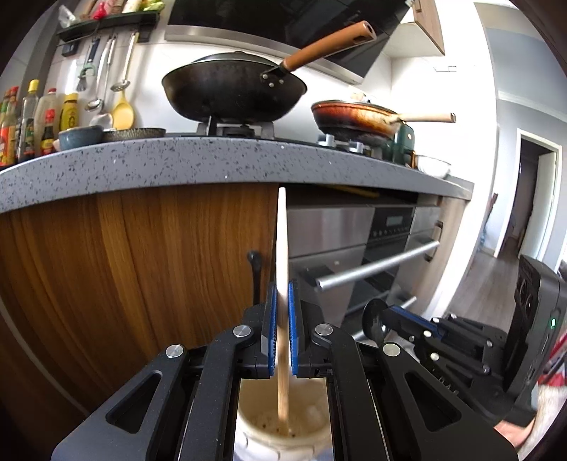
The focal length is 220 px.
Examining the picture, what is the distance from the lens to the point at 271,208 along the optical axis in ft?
0.900

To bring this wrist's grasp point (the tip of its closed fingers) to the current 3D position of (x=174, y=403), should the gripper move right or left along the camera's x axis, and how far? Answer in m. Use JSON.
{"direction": "left", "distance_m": 0.033}

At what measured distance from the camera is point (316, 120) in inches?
26.04

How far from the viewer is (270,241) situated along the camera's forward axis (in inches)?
11.49

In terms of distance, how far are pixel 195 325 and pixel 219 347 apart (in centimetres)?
25.2

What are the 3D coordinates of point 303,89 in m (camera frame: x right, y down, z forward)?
(0.048, -0.339, 0.431)

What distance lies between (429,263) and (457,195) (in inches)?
11.05

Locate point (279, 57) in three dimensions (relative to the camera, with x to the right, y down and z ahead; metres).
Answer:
(-0.017, -0.722, 0.678)

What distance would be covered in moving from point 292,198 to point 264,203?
6.9 centimetres

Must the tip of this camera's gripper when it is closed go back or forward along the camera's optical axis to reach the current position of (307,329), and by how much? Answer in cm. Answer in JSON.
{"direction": "back", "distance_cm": 4.9}

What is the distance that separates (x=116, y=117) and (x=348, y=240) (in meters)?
0.765

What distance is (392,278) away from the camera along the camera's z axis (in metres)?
0.545

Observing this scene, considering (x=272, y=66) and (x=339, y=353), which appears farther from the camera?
(x=272, y=66)

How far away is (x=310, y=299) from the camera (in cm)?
38.5

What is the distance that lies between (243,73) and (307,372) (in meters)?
0.424

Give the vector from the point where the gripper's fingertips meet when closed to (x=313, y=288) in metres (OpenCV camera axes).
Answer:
(0.052, 0.061, 0.243)

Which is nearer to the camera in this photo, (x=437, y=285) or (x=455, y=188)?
(x=455, y=188)

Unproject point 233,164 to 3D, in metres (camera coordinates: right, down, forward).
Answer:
(-0.048, -0.068, 0.200)

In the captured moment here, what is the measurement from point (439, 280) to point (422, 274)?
41.2 cm

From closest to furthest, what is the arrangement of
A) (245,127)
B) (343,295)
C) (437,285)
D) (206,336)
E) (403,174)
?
(206,336), (403,174), (343,295), (245,127), (437,285)

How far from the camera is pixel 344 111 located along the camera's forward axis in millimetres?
549

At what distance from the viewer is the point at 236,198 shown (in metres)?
0.244

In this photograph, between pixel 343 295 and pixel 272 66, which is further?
pixel 343 295

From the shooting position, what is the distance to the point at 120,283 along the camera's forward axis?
0.203 meters

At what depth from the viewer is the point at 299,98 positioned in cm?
45.2

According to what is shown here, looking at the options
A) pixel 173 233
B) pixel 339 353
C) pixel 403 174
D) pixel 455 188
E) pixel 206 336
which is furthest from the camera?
pixel 455 188

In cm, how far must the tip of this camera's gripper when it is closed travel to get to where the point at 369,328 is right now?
10.8
